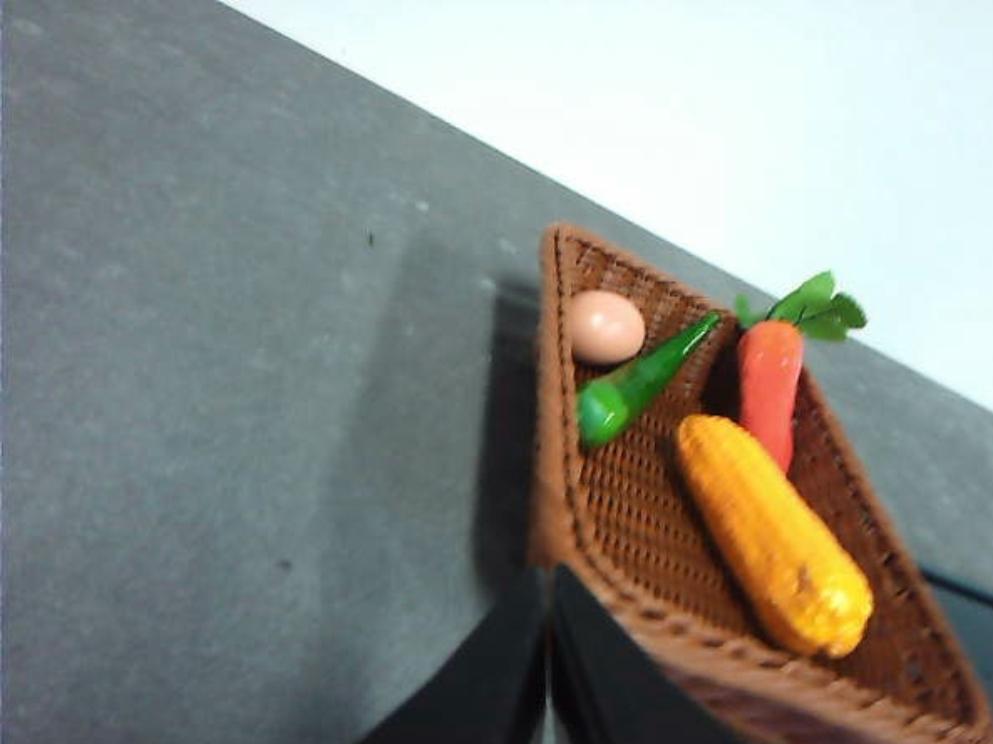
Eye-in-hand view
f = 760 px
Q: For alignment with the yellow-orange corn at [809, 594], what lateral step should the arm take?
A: I'd say 4.3 inches to the right.
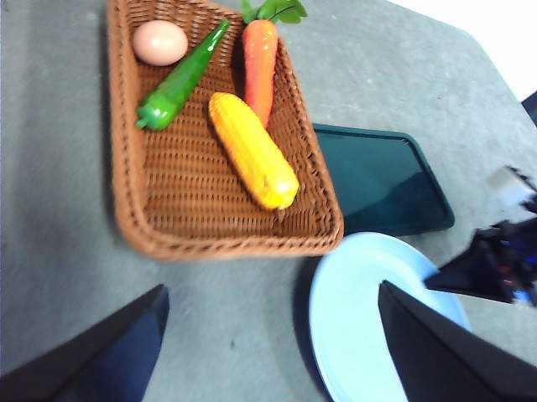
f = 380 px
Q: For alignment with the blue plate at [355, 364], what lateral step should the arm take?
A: I'd say 2.9 inches to the right.
